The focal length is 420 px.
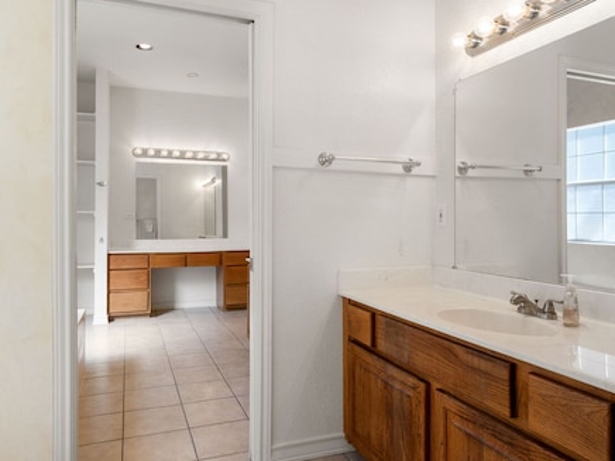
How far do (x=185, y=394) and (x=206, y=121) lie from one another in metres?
3.65

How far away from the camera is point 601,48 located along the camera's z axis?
5.19 feet

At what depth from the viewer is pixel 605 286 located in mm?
1591

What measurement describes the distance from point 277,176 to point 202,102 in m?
3.86

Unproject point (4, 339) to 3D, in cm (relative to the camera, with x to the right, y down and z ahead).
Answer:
(-120, 43, 163)

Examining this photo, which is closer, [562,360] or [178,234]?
[562,360]

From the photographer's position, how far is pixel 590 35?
1.62 m

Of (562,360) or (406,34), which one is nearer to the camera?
(562,360)

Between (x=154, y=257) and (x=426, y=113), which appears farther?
(x=154, y=257)

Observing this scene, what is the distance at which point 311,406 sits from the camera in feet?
6.98

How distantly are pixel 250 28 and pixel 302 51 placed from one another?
10.8 inches

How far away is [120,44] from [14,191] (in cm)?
272

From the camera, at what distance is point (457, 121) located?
7.28 feet

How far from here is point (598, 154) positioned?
1586 millimetres

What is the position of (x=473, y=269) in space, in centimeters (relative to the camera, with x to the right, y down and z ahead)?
(81, 19, 214)

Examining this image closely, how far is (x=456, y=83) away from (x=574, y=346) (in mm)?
1444

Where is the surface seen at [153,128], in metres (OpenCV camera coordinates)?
(-1.93, -1.27, 5.16)

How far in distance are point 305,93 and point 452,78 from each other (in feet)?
2.62

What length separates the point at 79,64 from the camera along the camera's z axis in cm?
429

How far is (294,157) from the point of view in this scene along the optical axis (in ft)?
6.70

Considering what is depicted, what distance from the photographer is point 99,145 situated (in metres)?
4.54

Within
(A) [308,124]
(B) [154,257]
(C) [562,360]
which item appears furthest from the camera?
(B) [154,257]

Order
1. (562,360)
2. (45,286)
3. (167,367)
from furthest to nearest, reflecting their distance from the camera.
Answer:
(167,367) → (45,286) → (562,360)
